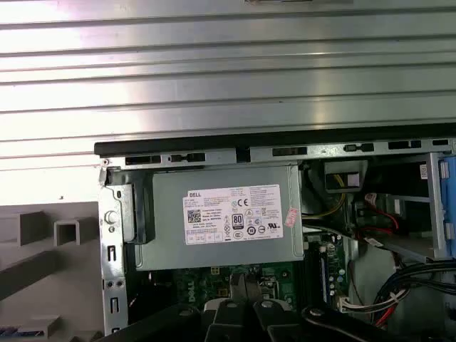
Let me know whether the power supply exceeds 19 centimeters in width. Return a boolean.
false
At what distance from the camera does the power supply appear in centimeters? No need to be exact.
22
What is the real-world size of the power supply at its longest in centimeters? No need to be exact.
12
